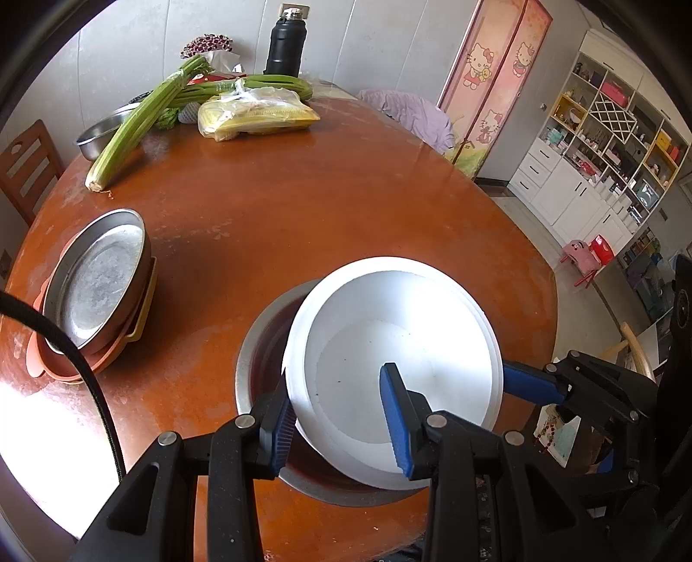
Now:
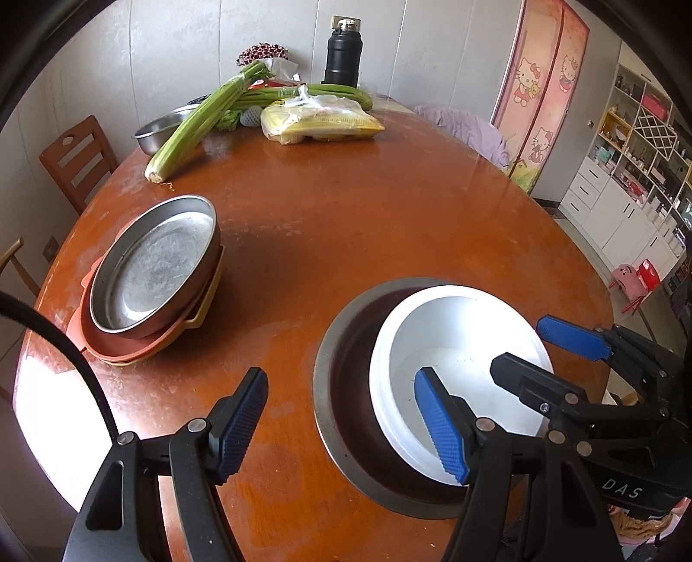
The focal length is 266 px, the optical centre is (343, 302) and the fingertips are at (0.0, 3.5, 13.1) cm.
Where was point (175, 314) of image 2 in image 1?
[117, 329]
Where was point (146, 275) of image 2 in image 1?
[89, 292]
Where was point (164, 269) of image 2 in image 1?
[104, 285]
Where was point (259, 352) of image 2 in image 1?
[194, 358]
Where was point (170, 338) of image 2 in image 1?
[115, 353]
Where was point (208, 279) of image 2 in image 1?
[143, 293]
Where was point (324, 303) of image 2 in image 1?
[250, 304]
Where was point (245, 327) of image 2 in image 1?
[180, 335]
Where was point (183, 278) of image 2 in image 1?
[121, 293]
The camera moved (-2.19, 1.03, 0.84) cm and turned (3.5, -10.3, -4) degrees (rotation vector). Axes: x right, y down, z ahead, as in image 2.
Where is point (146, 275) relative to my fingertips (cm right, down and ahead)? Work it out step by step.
Same point in image 1: (89, 292)
Lens distortion: too large to triangulate
Estimated depth ≈ 18.1 cm
Right of the camera ≈ -16.8 cm
Down from the camera ≈ -2.3 cm
Offset = (right, down, depth) - fingertips = (-16.8, -2.3, 18.1) - (0.0, 3.5, 13.1) = (-16.8, -5.8, 5.0) cm
Is that point where the fingertips would close? no
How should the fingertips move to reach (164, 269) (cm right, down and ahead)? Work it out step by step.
Same point in image 1: (104, 285)
Lens distortion: too large to triangulate
Estimated depth ≈ 18.1 cm
Right of the camera ≈ -14.7 cm
Down from the camera ≈ -2.7 cm
Offset = (right, down, depth) - fingertips = (-14.7, -2.7, 18.1) - (0.0, 3.5, 13.1) = (-14.7, -6.2, 5.0) cm
Is that point where the fingertips would close? no
